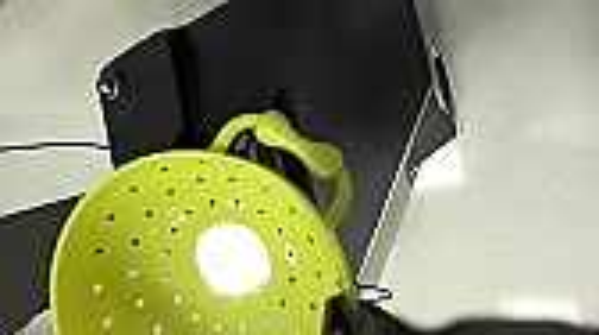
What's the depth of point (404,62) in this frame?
Approximately 0.405 metres.
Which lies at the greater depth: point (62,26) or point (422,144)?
Point (62,26) is the more distant one.
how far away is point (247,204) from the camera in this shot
Depth: 0.149 metres.
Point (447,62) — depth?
It's roughly 0.644 metres from the lens.
